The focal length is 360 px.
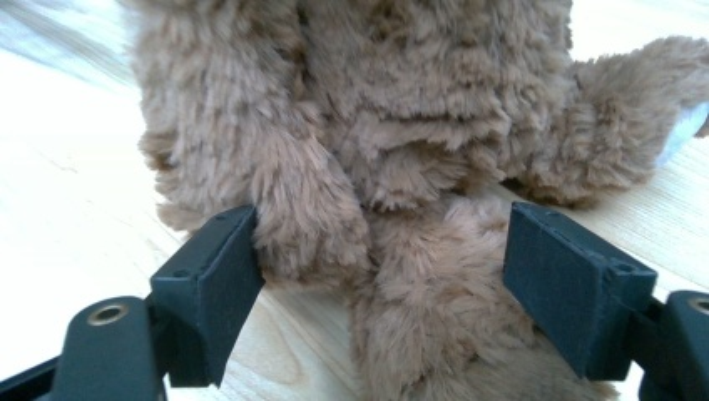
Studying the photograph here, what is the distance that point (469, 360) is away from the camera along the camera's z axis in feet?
0.294

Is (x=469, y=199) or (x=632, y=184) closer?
(x=469, y=199)

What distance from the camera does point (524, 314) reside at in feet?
0.272

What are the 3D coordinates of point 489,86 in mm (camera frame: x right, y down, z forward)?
(36, -31, 97)

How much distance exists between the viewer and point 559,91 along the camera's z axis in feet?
0.391

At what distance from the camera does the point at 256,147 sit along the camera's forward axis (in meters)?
0.095

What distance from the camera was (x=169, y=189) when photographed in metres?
0.096

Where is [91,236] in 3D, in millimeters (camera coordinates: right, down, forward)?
(-117, 16, 160)

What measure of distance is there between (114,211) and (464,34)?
16.7 cm

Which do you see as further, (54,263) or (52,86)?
(52,86)

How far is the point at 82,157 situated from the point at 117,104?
1.72 inches

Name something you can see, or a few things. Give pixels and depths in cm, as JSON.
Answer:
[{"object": "limb", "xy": [305, 218], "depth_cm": 9.5}, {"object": "bear", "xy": [377, 126], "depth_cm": 10.4}]

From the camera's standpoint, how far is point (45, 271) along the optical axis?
0.150m

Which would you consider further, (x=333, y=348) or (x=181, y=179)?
(x=333, y=348)

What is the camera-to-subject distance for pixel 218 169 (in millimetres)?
96

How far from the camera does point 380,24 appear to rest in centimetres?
9.0

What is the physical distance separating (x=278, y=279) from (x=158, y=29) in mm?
69

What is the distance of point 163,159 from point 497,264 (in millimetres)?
94
